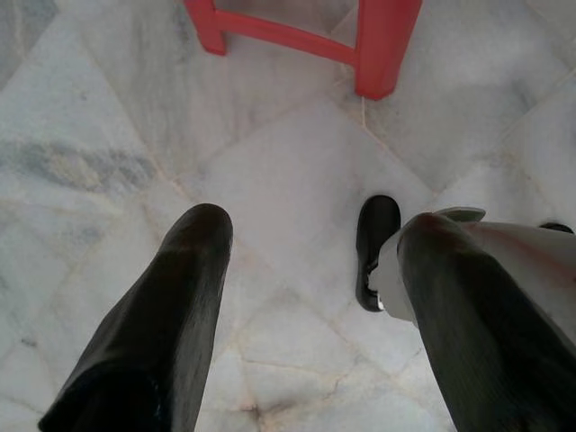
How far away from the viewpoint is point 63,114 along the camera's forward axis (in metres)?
0.669

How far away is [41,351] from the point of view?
714 mm

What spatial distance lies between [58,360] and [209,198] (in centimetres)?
44.4

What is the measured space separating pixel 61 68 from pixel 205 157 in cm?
31.4

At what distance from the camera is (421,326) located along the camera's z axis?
9.2 centimetres

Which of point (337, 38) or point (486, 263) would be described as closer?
point (486, 263)

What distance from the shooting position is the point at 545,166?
1.968 feet

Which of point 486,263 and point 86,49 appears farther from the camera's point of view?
point 86,49

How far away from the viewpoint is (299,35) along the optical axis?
1.627 ft

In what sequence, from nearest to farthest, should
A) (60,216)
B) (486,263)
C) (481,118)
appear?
1. (486,263)
2. (481,118)
3. (60,216)

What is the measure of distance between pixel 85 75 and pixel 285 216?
44.4 centimetres

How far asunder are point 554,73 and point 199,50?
590 millimetres

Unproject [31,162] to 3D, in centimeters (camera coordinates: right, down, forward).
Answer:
(-48.5, -9.8, 68.3)

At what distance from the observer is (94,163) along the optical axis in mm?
669

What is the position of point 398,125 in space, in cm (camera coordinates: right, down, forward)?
(18.1, -15.0, 61.5)

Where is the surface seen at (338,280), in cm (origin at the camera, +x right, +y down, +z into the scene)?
(8.5, 11.4, 64.1)

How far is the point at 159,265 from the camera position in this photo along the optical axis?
0.235ft

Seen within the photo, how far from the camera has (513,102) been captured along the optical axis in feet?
1.960

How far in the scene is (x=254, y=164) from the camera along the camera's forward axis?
0.640 meters

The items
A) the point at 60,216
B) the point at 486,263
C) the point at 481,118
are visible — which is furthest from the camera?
the point at 60,216

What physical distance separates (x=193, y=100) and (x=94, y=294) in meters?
0.408

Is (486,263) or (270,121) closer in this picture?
(486,263)

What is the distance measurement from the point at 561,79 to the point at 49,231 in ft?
3.065
